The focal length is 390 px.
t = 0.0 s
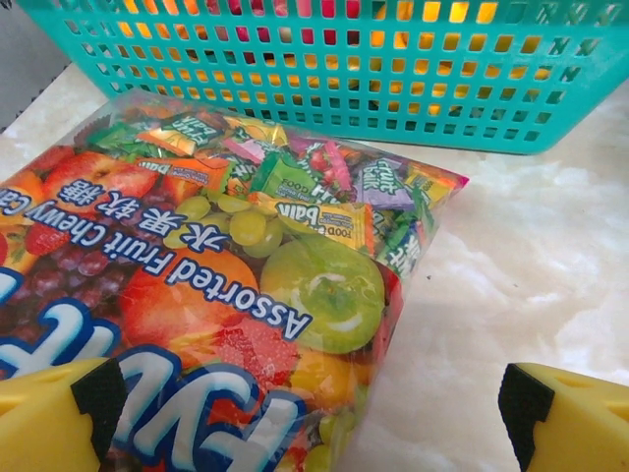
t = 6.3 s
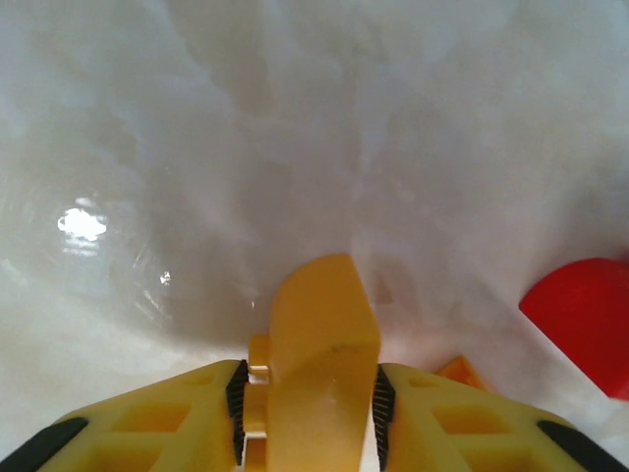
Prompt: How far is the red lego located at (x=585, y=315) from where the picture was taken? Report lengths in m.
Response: The camera is 0.088 m from the red lego located at (x=585, y=315).

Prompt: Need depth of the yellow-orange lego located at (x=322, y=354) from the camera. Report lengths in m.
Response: It's 0.068 m away.

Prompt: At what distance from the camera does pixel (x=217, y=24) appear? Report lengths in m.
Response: About 0.072 m.

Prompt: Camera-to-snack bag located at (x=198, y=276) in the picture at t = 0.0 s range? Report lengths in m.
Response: About 0.123 m from the camera.

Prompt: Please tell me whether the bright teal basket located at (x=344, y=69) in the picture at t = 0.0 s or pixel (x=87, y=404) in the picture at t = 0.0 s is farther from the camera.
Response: Farther: the bright teal basket located at (x=344, y=69) in the picture at t = 0.0 s

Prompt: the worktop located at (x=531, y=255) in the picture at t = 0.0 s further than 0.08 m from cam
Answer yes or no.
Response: yes

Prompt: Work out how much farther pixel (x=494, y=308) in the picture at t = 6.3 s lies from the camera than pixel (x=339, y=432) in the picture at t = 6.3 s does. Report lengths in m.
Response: About 0.028 m further away.

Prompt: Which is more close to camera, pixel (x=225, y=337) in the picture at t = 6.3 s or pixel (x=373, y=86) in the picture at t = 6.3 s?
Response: Pixel (x=373, y=86) in the picture at t = 6.3 s is closer.

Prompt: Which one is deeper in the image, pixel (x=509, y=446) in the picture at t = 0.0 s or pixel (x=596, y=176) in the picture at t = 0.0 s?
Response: Pixel (x=596, y=176) in the picture at t = 0.0 s lies farther out.

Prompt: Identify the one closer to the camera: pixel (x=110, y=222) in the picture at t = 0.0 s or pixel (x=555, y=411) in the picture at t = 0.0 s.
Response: Closer: pixel (x=555, y=411) in the picture at t = 0.0 s

